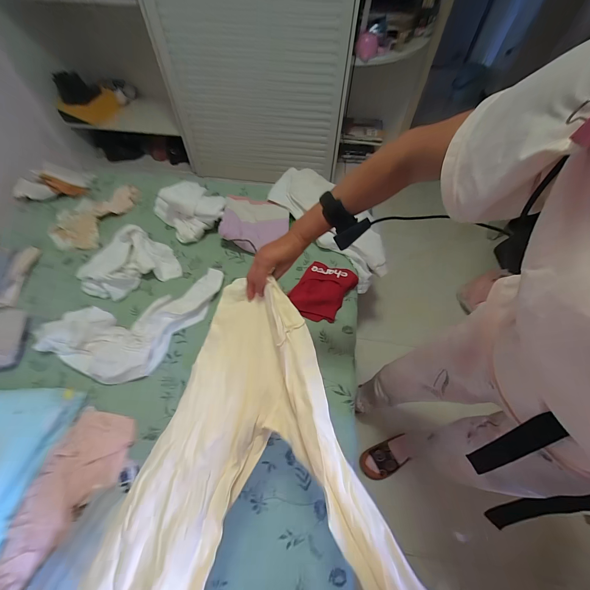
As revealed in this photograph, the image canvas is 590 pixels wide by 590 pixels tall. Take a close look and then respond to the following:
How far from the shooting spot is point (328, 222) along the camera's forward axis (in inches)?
19.35

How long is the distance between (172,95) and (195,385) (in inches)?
64.29

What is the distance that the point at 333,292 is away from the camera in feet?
3.049

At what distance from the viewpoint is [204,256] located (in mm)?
1070

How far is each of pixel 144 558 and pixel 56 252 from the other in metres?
1.099

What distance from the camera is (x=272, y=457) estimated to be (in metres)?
0.711

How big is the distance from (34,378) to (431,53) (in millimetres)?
2740

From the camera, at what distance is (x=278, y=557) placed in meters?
0.608

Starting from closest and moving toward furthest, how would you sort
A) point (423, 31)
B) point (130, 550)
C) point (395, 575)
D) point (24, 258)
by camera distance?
point (395, 575) < point (130, 550) < point (24, 258) < point (423, 31)

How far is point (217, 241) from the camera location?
43.46 inches

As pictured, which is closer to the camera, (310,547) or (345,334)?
(310,547)

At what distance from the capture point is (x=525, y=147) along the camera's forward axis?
0.228 metres

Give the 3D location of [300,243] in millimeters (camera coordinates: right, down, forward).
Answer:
(11, -93, 500)

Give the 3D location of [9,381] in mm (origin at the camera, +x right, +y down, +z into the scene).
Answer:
(-805, 245, 777)

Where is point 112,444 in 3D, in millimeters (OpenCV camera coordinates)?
(-470, 385, 711)

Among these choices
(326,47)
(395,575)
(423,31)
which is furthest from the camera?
(423,31)

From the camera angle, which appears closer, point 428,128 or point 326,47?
point 428,128

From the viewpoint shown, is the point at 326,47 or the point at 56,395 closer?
the point at 56,395

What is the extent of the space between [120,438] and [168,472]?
344 millimetres

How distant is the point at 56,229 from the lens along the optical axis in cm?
110.3

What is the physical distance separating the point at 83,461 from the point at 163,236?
31.36 inches

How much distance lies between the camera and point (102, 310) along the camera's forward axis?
869 mm

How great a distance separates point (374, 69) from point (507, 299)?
5.757ft
